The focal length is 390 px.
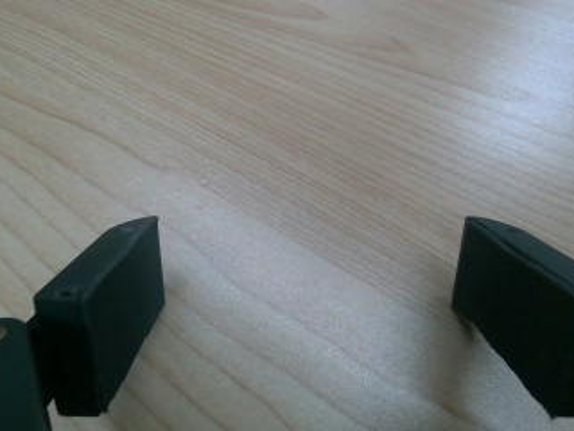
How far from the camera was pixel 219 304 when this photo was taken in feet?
0.330

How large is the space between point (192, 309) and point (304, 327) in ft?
0.094

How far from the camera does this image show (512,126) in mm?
132

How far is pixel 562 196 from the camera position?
0.390 ft

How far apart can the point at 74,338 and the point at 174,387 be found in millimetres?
38

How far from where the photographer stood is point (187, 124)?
130mm

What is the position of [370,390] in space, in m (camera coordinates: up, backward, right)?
(-0.041, -0.091, 0.019)

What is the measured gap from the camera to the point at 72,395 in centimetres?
6.3

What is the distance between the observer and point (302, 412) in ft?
0.291

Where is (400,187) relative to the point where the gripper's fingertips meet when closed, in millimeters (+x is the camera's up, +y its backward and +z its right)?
(15, -7, 29)

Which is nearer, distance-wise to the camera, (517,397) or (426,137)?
(517,397)

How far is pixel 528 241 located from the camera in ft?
0.248

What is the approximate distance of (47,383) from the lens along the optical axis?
0.061 meters

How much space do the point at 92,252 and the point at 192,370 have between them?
0.040 meters

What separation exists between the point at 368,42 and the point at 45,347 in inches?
5.72

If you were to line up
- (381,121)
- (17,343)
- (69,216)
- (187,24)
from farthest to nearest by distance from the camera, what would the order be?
1. (187,24)
2. (381,121)
3. (69,216)
4. (17,343)

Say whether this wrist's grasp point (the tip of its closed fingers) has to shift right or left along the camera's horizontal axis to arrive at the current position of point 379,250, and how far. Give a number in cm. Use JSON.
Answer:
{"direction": "right", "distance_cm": 2.0}

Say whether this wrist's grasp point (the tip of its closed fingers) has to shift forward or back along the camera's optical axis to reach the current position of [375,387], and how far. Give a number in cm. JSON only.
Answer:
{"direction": "back", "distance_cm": 2.1}

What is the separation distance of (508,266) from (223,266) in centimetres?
6.7

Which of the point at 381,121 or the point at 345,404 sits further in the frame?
the point at 381,121

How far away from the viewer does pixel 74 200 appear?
11.4cm

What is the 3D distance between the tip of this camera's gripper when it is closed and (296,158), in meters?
0.027

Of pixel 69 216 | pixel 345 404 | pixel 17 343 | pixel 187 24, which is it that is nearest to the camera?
pixel 17 343

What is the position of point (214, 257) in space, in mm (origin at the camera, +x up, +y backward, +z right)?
(-12, -107, -20)

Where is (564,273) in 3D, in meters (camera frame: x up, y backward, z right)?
(-0.010, -0.065, 0.045)
